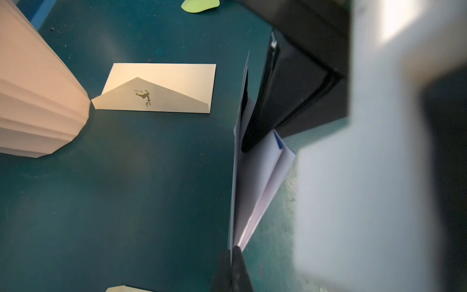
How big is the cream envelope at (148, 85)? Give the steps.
True span ≈ 21.1 cm
Edges: (105, 84), (212, 88)
Span in pixels = √((212 − 105)² + (88 − 84)²) = 107 px
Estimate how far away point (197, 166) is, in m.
0.253
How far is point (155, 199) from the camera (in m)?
0.238
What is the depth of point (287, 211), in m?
0.227
